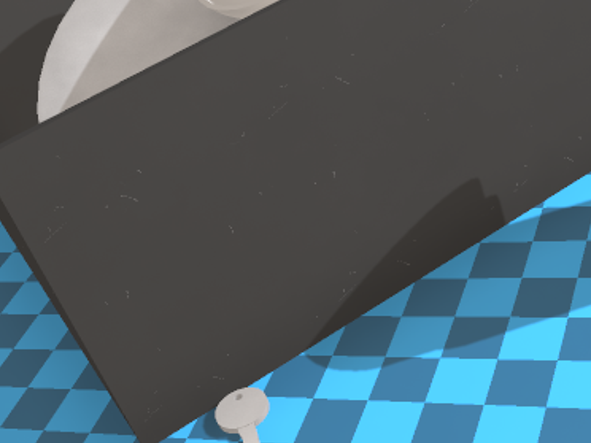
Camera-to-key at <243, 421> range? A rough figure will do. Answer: 54 cm
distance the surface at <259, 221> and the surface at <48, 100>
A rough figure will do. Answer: 20 cm
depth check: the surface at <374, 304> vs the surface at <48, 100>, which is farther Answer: The surface at <48, 100>
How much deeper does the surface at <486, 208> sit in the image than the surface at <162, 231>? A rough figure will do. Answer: 8 cm
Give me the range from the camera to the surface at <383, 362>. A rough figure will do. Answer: 54 cm
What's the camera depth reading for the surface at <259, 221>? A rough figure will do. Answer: 52 cm
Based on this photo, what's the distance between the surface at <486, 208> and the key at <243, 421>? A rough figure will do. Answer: 17 cm
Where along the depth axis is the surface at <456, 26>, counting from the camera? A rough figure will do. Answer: 53 cm
